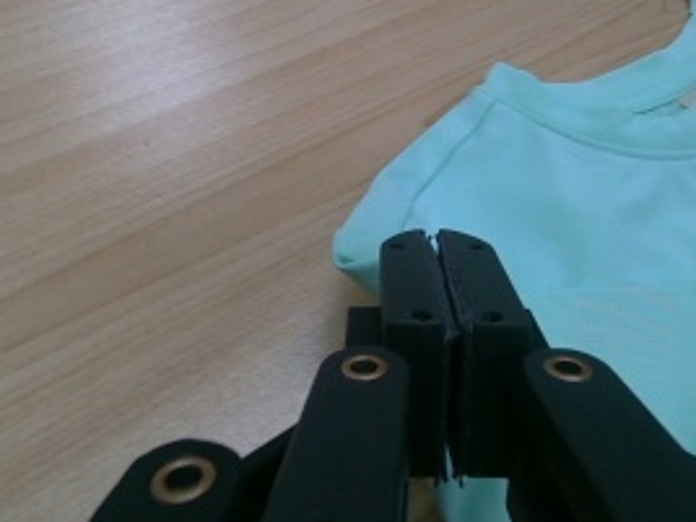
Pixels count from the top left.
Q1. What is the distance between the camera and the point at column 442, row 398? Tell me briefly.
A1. Estimated at 8 cm.

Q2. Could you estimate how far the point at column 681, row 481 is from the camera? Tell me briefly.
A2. Roughly 5 cm.

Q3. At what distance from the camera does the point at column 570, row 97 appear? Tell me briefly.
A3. Maybe 17 cm.

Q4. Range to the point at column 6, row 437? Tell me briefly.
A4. 12 cm.

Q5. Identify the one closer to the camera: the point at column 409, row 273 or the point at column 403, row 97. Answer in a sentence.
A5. The point at column 409, row 273 is the nearer one.

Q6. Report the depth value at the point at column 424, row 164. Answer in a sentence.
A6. I'd estimate 15 cm.

